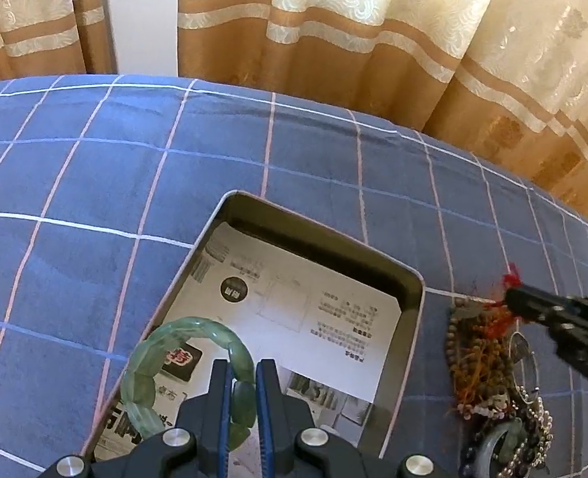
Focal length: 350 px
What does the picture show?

A black gripper holds a pale green bangle over a paper-lined tray on a blue checked cloth, with a pile of beads to the right and gold-brown curtains behind.

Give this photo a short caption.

Gripper holding a green bangle

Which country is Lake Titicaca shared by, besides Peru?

Bolivia

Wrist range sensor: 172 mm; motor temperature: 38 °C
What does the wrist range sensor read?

172 mm

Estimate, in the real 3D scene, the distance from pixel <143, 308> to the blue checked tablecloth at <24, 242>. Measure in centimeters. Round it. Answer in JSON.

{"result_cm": 12}

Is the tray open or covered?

Open

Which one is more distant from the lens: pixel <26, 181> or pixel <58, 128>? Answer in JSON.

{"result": "pixel <58, 128>"}

